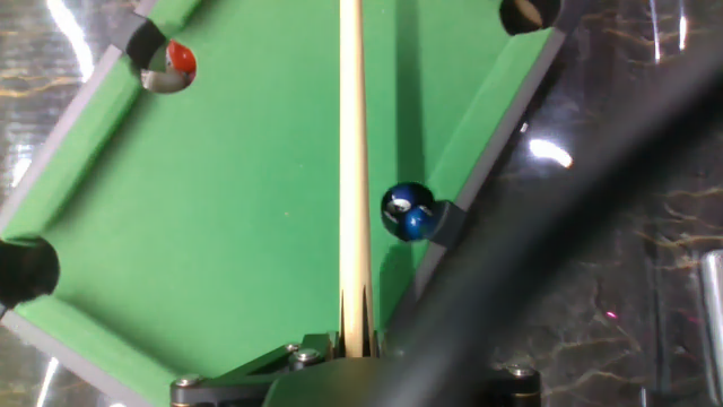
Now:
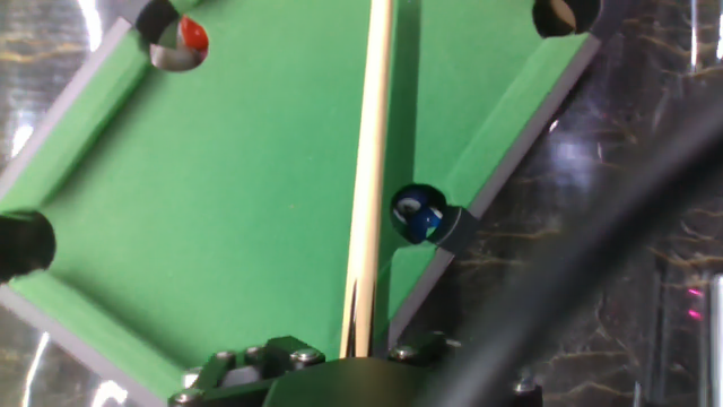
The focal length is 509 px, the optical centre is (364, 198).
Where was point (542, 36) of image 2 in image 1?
[510, 34]
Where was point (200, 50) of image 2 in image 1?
[189, 72]
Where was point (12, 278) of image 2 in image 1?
[18, 304]
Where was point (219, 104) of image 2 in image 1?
[210, 122]
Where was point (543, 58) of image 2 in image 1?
[513, 54]
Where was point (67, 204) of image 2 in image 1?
[68, 227]
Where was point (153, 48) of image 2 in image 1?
[143, 72]
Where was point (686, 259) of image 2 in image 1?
[674, 240]
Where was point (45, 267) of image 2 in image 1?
[50, 291]
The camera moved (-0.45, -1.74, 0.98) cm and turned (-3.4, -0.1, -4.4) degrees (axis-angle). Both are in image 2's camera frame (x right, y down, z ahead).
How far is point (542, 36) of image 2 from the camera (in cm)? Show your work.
In image 1: (510, 34)
Lens distortion: small
Without the rotation = (510, 34) rotated by (3.4, 0.1, 4.4) degrees = (528, 12)
Parallax in y = 12 − 36 = -24 px
Pixels from centre = 12 − 198 = -186 px
Depth = (focal length × move down − pixels from centre × move ahead) ÷ parallax = (509 × (-1.74) − (-186) × 0.98) ÷ (-24) = (-885.66 − (-182.28)) ÷ (-24) = -703.38 ÷ (-24) = 29.3 cm
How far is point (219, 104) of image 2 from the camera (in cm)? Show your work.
In image 1: (210, 122)
Lens distortion: small
Without the rotation = (210, 122) rotated by (3.4, 0.1, 4.4) degrees = (217, 79)
Parallax in y = 79 − 104 = -25 px
Pixels from centre = 79 − 198 = -119 px
Depth = (focal length × move down − pixels from centre × move ahead) ÷ parallax = (509 × (-1.74) − (-119) × 0.98) ÷ (-25) = (-885.66 − (-116.62)) ÷ (-25) = -769.04 ÷ (-25) = 30.8 cm
